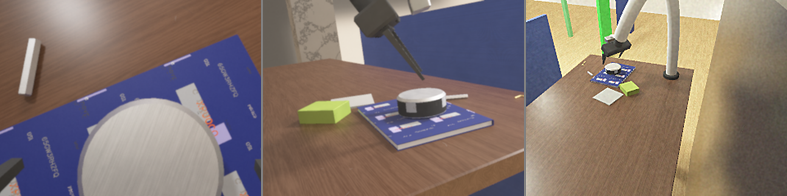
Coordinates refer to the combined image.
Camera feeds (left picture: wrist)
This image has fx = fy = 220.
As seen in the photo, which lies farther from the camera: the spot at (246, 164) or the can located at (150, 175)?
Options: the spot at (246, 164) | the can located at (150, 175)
the spot at (246, 164)
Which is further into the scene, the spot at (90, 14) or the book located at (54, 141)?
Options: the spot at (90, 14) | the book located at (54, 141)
the spot at (90, 14)
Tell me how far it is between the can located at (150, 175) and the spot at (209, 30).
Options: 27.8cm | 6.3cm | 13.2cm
13.2cm
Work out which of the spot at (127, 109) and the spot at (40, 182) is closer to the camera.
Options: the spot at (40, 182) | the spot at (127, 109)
the spot at (127, 109)
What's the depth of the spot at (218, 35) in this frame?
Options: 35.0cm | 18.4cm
18.4cm
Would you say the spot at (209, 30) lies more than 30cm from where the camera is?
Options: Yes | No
No
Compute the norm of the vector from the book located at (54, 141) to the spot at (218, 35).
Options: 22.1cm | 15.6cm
15.6cm
